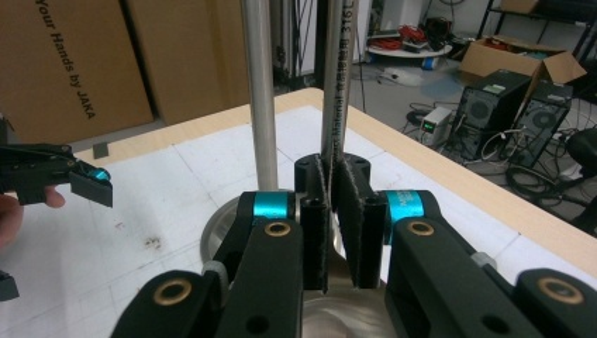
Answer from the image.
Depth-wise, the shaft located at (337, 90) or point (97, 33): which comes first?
Should be the shaft located at (337, 90).

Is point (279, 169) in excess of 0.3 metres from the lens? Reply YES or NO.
YES

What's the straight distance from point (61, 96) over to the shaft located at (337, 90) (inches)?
Somewhere around 74.9 inches.

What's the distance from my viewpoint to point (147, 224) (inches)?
Looks like 13.5 inches.

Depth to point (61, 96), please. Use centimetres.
It's about 152.7 centimetres away.

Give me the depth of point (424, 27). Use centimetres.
284.7 centimetres or so.

